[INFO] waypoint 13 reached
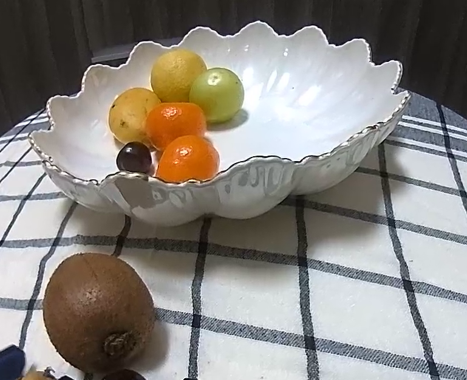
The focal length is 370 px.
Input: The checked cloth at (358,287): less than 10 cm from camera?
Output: no
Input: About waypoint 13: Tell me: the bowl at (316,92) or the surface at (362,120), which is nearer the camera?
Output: surface at (362,120)
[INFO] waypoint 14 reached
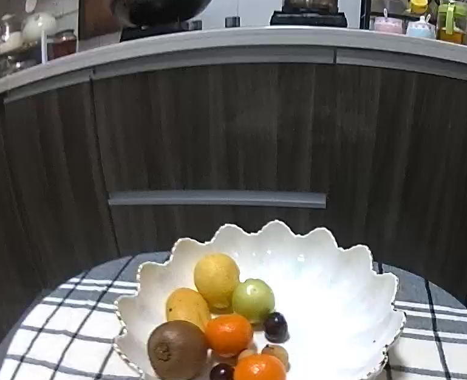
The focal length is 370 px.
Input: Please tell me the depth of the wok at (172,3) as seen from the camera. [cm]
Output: 99.1
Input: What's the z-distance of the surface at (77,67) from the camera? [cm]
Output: 87.2
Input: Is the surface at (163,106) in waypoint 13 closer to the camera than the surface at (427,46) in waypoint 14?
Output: yes
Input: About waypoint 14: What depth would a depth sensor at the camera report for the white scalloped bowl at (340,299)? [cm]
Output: 39.5
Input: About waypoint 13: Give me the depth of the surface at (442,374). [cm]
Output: 14.1
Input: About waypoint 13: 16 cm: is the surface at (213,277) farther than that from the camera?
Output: yes
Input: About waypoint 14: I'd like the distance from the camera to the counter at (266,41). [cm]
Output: 75.9
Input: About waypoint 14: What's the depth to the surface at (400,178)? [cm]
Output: 80.6
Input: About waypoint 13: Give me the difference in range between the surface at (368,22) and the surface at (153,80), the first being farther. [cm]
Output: 35.5
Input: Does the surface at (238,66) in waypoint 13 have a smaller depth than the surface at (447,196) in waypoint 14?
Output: yes
